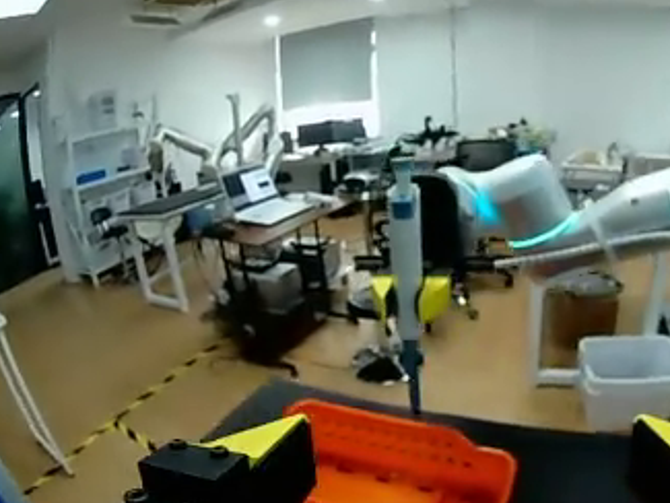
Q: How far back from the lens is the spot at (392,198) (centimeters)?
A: 31.5
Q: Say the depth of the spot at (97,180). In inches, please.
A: 158.5
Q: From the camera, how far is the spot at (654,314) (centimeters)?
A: 142.1
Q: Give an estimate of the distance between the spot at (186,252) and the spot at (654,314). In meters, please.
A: 4.310
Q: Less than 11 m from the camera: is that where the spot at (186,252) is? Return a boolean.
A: true
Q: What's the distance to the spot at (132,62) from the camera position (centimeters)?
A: 441.8
